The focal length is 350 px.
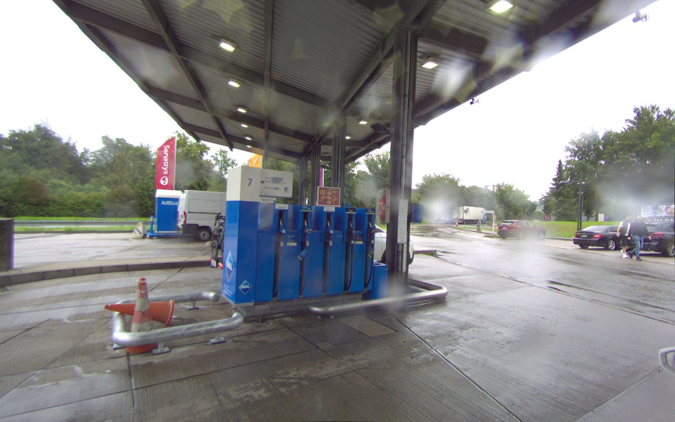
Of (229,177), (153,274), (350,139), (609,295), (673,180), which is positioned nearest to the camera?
(229,177)

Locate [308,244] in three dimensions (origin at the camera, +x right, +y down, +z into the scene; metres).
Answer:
(-0.47, 0.45, 5.19)

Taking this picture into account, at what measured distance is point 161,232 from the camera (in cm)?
1841

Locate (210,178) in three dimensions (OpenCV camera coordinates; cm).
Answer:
(-1641, -433, 4383)

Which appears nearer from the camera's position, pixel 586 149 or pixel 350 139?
pixel 350 139

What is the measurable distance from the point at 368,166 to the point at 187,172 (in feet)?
107

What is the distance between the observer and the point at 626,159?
48.0 metres

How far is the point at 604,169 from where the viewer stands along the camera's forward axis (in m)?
46.2

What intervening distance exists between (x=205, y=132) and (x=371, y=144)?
9690 mm

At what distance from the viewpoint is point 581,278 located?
28.2 feet

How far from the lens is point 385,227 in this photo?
638 centimetres

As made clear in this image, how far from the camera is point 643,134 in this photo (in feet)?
159

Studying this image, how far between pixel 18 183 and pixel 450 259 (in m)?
42.8

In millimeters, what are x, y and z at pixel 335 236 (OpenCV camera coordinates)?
(-69, 338, 5417)

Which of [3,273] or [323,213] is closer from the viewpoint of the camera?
[323,213]

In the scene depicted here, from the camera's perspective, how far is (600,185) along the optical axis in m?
48.0

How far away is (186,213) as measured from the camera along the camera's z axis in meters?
16.8

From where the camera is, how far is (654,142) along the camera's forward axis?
3963 cm

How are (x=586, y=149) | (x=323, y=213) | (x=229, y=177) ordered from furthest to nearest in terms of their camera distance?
(x=586, y=149), (x=323, y=213), (x=229, y=177)

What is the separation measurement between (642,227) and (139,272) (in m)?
18.7

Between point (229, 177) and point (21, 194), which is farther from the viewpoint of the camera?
point (21, 194)

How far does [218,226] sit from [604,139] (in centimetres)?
5838

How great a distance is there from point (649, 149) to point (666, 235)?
3711cm
